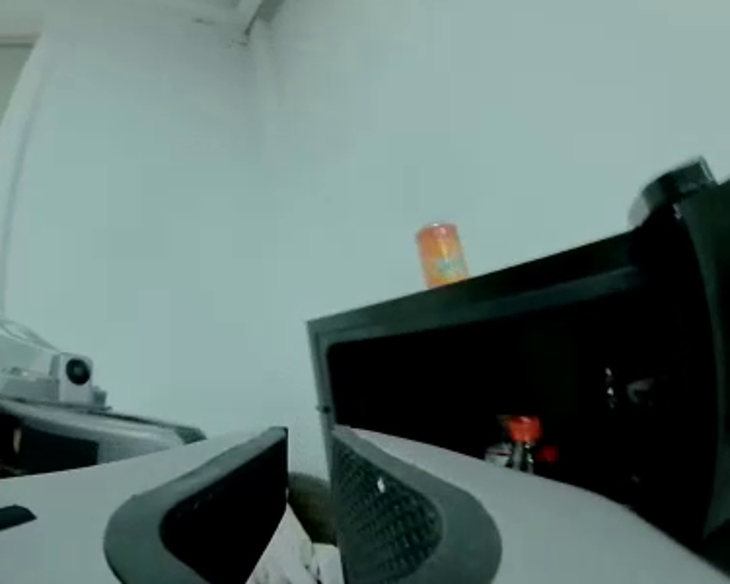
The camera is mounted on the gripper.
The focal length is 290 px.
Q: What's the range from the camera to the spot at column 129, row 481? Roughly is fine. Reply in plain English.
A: The spot at column 129, row 481 sits 5 cm from the camera.
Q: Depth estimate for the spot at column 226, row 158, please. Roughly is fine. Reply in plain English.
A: From where the picture was taken, the spot at column 226, row 158 is about 96 cm away.
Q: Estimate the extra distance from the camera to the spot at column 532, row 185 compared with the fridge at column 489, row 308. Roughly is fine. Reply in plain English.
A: From the viewpoint, the spot at column 532, row 185 is farther than the fridge at column 489, row 308 by approximately 31 cm.
